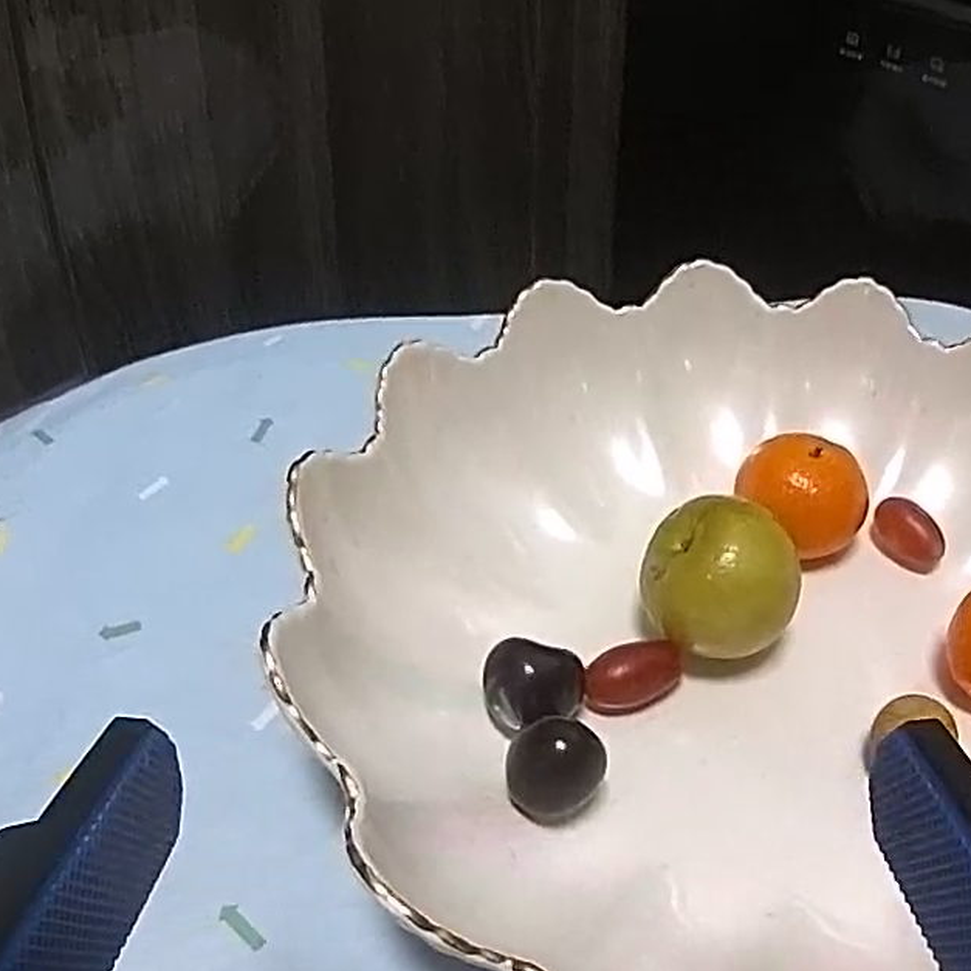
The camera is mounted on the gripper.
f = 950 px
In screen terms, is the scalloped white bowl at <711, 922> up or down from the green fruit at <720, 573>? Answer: down
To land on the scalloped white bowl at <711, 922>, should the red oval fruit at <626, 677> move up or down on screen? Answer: down
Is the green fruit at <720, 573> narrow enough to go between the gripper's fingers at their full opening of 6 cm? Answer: Yes.
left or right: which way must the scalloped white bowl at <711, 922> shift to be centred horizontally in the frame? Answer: left
